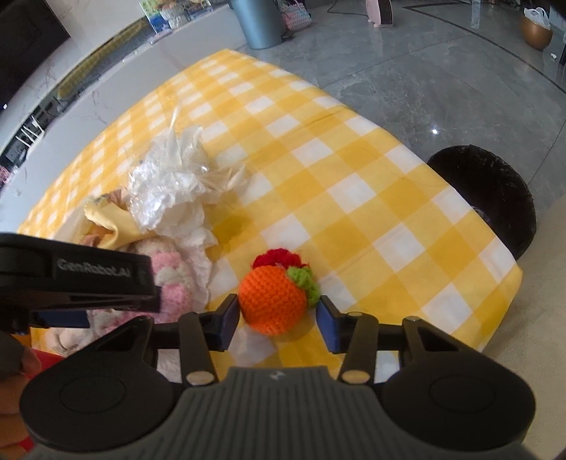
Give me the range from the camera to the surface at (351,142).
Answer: approximately 21.7 cm
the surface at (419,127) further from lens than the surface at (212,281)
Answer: yes
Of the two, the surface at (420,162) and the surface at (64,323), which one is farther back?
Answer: the surface at (420,162)
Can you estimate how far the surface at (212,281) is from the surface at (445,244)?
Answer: approximately 17.1 cm
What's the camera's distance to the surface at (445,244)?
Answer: approximately 16.0 cm
